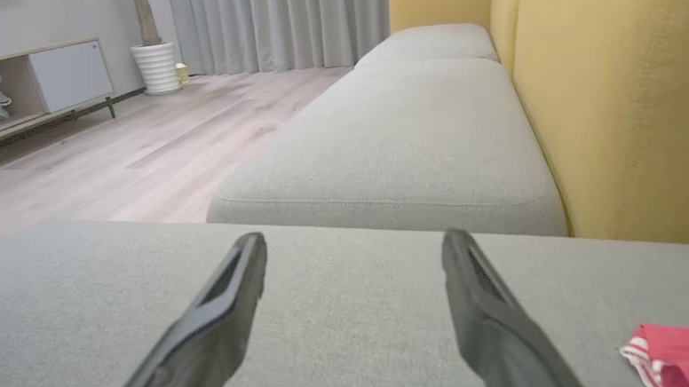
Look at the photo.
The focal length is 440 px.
(1) Camera distance of the surface at (332, 112)? Give it in centimeters.
Solution: 97.5cm
(2) Looking at this photo, would you say the surface at (350, 129) is nearer to the camera than the surface at (110, 94)?
Solution: yep
(3) Could you tell me how far apart the surface at (332, 112) and the surface at (368, 217) really are? Give it in centimeters.
Solution: 40.9cm
(4) Please tell me the depth of the surface at (85, 177) as seen from the camera. Give it in centimeters.
Solution: 188.8cm
(5) Work out how far the surface at (368, 217) is from the camera's viewpoint. Give it in centimeters.
Solution: 63.2cm
